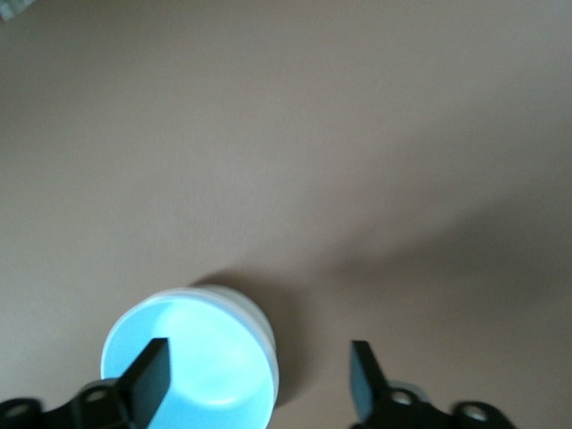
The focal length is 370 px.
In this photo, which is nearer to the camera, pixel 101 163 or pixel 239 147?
pixel 239 147

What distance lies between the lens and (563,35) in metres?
0.228

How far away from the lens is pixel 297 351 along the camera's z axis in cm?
28.2

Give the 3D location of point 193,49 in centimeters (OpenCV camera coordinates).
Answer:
(-6.9, -12.3, 27.1)

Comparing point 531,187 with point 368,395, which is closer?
point 368,395

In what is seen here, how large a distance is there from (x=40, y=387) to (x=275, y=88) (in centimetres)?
33.3

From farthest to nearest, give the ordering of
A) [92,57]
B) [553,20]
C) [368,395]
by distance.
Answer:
[92,57] → [553,20] → [368,395]

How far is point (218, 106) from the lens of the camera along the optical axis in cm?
27.3

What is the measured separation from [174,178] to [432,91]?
197mm

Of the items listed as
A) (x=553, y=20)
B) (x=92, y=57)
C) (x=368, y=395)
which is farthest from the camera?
(x=92, y=57)

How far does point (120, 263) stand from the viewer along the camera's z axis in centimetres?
29.9

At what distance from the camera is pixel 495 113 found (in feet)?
0.787

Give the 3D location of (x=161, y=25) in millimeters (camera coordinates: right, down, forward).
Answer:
(-94, -142, 274)

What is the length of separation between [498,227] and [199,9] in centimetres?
26.4

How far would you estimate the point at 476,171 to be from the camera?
24.6 centimetres

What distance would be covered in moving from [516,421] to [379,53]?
0.280 meters

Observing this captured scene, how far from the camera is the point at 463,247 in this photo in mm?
253

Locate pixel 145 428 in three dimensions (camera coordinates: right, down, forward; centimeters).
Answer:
(-5.0, 7.5, 12.7)

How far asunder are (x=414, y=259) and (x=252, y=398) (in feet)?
0.505

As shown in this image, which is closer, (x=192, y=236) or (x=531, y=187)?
(x=531, y=187)

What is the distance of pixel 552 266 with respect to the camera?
24.4 cm

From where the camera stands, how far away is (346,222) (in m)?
0.265

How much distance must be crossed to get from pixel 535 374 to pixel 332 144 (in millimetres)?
217
